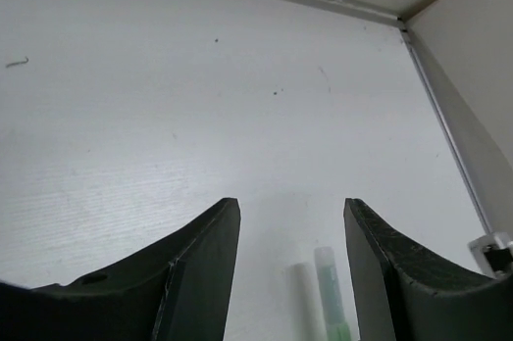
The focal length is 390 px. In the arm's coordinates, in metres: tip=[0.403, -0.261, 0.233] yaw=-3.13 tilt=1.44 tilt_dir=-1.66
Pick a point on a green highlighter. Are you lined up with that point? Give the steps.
Green highlighter: at (338, 334)
Going straight down, the gripper lands at: (138, 295)
Error right in the image: about 0.184 m
Error up in the image: about -0.021 m
Image right, in the arm's axes = (cos(yaw), sin(yaw)) = (cos(-3.13), sin(-3.13)) = (-1.000, -0.012)
Image up, in the arm's axes = (-sin(yaw), cos(yaw)) = (0.012, -1.000)
Move = error right * image right + error up * image up = 0.184 * (-1.000, -0.012) + (-0.021) * (0.012, -1.000) = (-0.184, 0.019) m
Target = tip + move = (0.403, -0.261) + (-0.184, 0.019) = (0.219, -0.242) m
Length of the move = sqrt((-0.184)^2 + 0.019^2) = 0.185 m
Lined up (within 0.02 m)? 0.185 >= 0.02, so no
